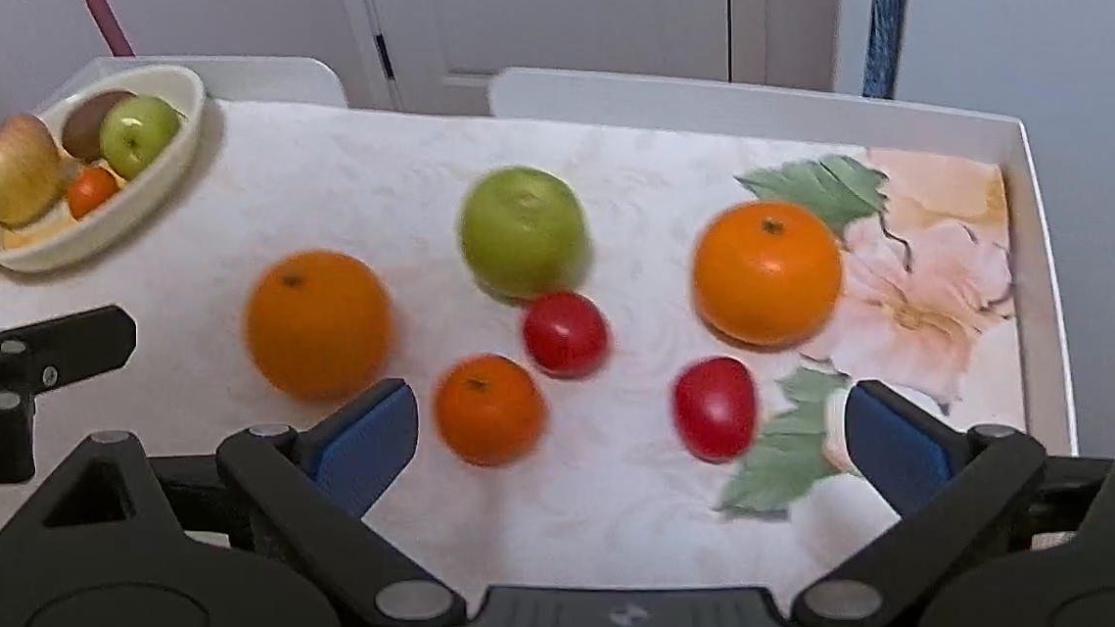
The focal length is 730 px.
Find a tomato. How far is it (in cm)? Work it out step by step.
Location: (714, 408)
Edges: (707, 358), (724, 462)
Span in the image = √((724 − 707)² + (462 − 358)²) = 105 px
Physical span ≈ 3.6 cm
Distance = focal length × physical span / span in the image = 730 × 3.6 / 105 = 25.0 cm
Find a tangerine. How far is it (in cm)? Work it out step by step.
Location: (486, 409)
Edges: (456, 363), (520, 456)
Span in the image = √((520 − 456)² + (456 − 363)²) = 113 px
Physical span ≈ 3.8 cm
Distance = focal length × physical span / span in the image = 730 × 3.8 / 113 = 24.5 cm
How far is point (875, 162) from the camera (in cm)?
33.7
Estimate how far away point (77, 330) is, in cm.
15.5
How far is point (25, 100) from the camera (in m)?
0.761
